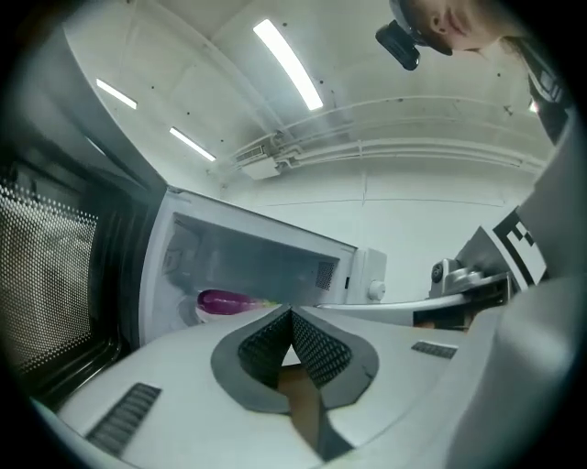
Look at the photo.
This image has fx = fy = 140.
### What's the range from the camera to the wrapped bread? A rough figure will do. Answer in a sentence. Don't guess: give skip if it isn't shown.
skip

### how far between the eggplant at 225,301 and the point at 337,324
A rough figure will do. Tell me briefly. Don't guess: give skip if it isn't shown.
Estimated: 25 cm.

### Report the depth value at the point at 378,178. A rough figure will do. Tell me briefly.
Maybe 206 cm.

